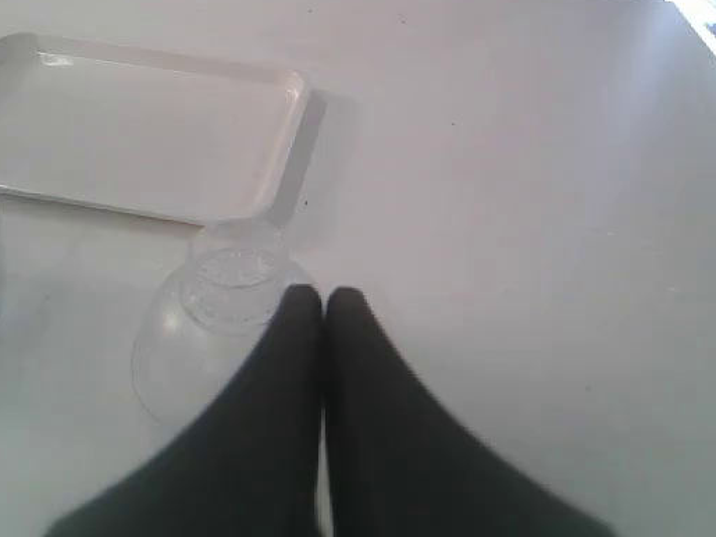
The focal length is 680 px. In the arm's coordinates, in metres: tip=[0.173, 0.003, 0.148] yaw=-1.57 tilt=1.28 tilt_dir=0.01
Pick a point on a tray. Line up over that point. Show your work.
Tray: at (139, 125)
Going straight down, the gripper lands: below the picture
Error right in the picture ~ -0.117 m
Error up in the picture ~ 0.314 m
Picture right, in the arm's axes = (cos(yaw), sin(yaw)) = (cos(-1.57), sin(-1.57)) = (0.001, -1.000)
Picture up, in the arm's axes = (-sin(yaw), cos(yaw)) = (1.000, 0.001)
Move = error right * picture right + error up * picture up = -0.117 * (0.001, -1.000) + 0.314 * (1.000, 0.001) = (0.314, 0.117) m
Goal = tip + move = (0.173, 0.003) + (0.314, 0.117) = (0.487, 0.120) m
Length of the move = sqrt(0.314**2 + 0.117**2) = 0.335 m
Lined up already (within 0.02 m)? 0.335 >= 0.02, so no
